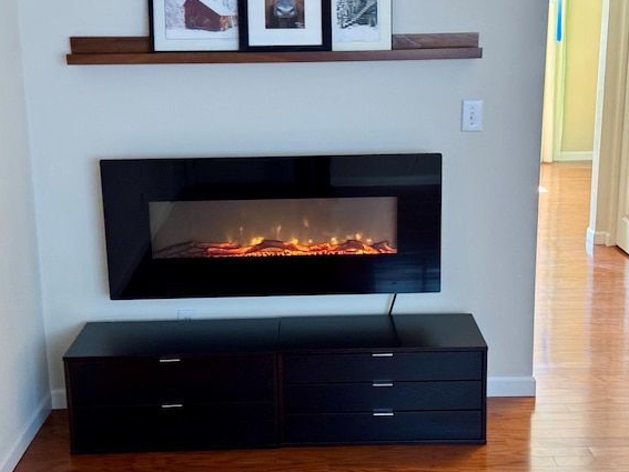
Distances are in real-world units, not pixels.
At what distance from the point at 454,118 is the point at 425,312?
769mm

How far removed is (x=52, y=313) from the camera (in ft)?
11.5

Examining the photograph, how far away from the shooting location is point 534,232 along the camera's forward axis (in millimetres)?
3485

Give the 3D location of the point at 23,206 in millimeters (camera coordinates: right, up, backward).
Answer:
(-1050, 108, -3277)

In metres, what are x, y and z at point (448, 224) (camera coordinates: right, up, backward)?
(0.52, 0.04, -3.46)

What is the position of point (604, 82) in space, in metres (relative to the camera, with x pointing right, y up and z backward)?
(1.76, 0.93, -5.47)

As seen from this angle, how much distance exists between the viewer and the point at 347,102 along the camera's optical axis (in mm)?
3350

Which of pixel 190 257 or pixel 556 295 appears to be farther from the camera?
pixel 556 295

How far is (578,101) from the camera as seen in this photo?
847 centimetres

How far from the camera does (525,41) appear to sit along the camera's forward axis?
330cm

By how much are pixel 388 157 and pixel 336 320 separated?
666 millimetres

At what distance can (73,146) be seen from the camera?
3355mm

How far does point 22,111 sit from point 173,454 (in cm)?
135

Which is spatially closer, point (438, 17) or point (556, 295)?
point (438, 17)

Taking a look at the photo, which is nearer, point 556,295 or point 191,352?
point 191,352

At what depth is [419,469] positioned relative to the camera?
3111 mm

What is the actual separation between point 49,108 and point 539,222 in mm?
4000

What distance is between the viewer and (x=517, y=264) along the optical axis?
351 cm

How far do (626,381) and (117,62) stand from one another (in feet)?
7.90

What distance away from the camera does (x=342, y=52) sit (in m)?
3.22

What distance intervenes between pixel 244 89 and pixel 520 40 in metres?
1.03
